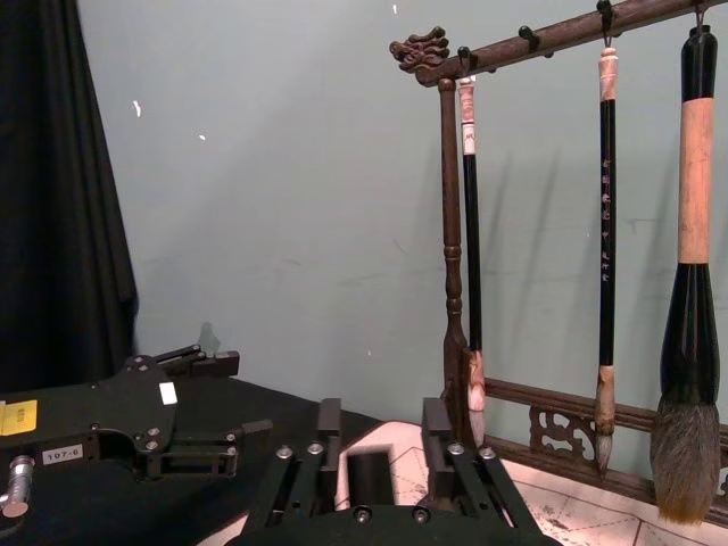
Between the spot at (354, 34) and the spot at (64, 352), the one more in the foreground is the spot at (354, 34).
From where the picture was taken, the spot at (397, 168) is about 48 centimeters away.
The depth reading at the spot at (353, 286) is 53 centimeters.
